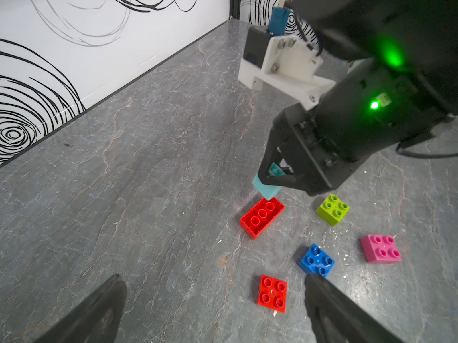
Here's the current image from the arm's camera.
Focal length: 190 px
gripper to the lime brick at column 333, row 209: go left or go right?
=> right
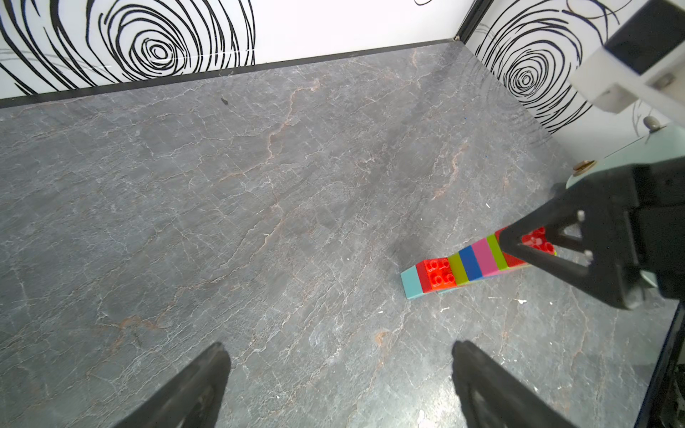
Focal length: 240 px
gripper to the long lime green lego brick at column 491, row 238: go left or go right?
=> right
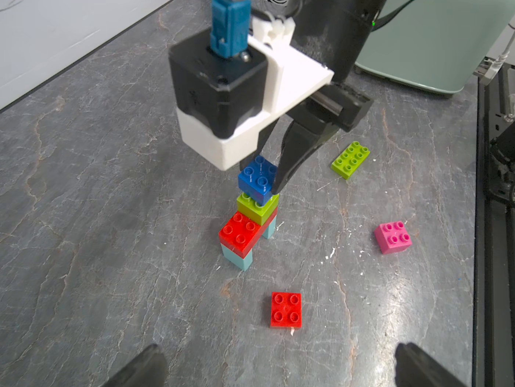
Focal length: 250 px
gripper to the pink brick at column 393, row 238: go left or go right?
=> right
